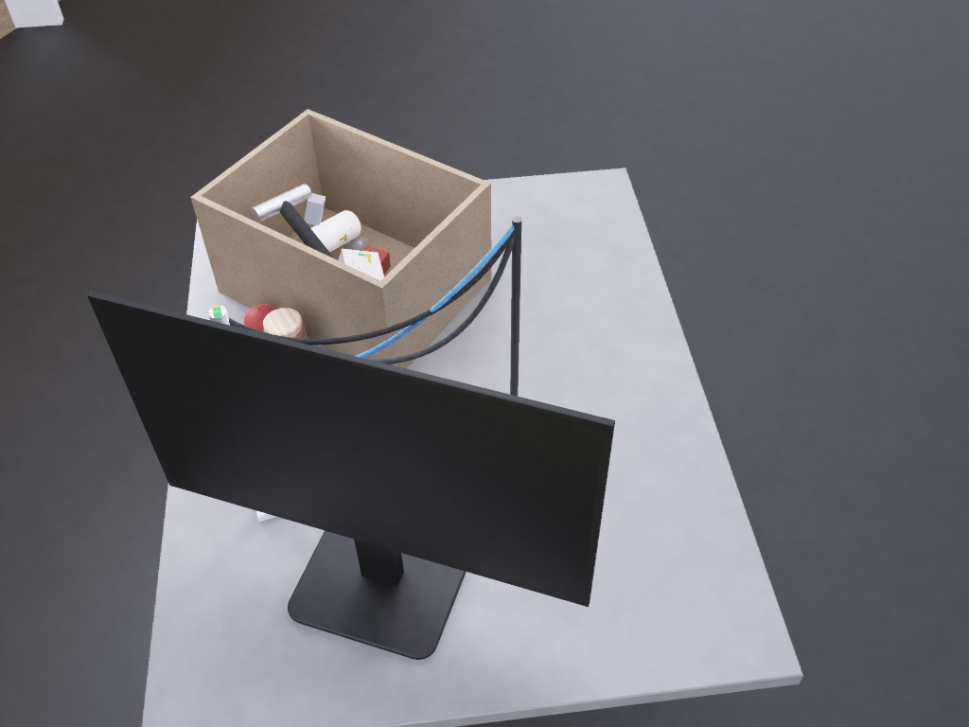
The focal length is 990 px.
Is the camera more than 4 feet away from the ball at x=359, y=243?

yes

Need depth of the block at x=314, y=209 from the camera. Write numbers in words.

six feet

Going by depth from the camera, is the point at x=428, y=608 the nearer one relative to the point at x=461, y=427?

no

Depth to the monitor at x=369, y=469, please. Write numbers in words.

four feet

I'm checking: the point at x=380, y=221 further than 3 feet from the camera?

yes

